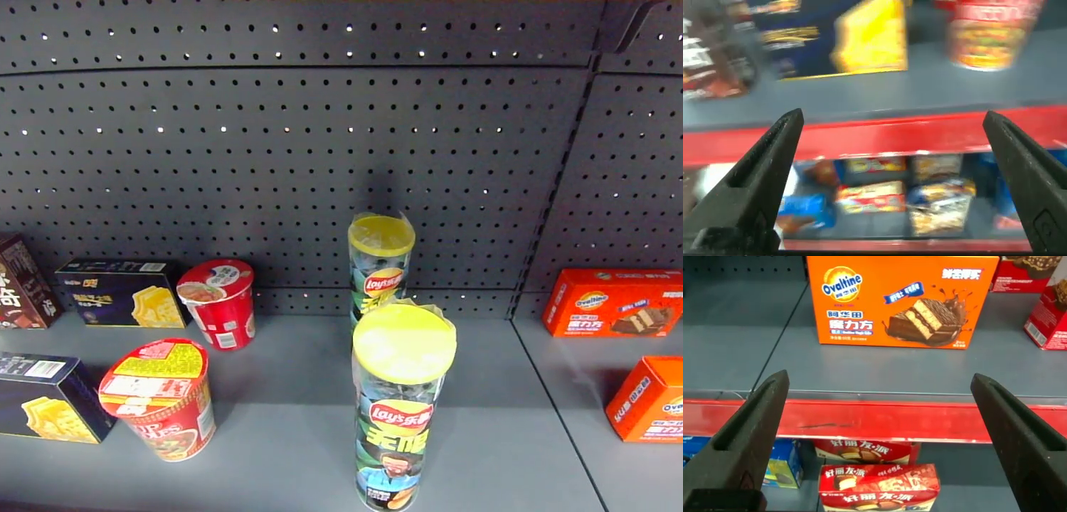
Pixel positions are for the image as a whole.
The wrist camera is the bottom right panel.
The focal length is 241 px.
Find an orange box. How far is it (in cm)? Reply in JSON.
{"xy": [899, 299], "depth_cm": 25.0}
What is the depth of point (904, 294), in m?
0.25
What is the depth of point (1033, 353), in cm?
27.7
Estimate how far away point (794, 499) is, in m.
0.54
